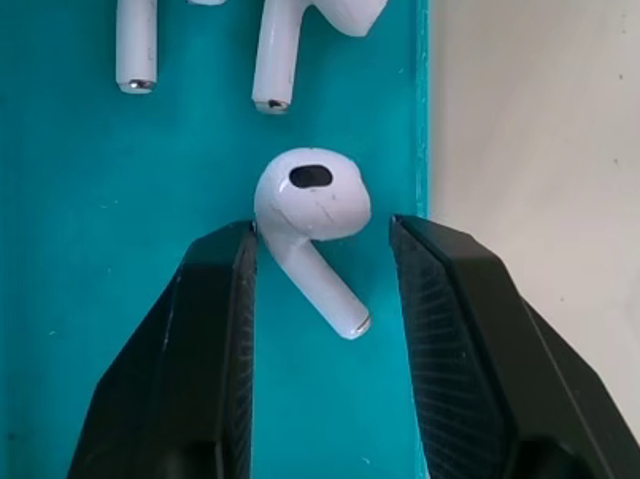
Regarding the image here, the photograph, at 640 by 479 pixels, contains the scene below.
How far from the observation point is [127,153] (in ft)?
0.370

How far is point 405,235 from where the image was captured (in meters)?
0.093

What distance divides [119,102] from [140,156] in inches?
0.42

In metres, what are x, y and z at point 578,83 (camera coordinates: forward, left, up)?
(0.133, -0.055, 0.033)

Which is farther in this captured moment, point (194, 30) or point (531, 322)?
point (194, 30)

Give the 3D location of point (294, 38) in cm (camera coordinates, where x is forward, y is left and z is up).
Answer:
(10.8, 0.4, 3.5)

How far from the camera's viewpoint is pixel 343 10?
10.2 cm

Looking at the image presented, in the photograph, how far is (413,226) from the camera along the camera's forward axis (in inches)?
3.65

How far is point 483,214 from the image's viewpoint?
0.133 metres

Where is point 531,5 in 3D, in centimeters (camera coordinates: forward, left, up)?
(12.9, -4.4, 4.9)

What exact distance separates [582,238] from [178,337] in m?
0.101

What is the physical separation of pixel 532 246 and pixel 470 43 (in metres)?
0.045

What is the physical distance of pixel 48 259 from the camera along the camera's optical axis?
11.2 centimetres

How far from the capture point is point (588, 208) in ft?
0.452

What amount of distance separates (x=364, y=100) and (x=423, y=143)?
1.4cm

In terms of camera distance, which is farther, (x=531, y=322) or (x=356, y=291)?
(x=356, y=291)

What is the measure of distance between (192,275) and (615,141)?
0.103 meters

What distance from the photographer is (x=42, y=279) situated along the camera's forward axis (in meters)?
0.113

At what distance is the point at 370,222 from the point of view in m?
0.118

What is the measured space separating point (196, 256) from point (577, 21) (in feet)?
0.323

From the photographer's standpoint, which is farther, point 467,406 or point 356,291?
point 356,291
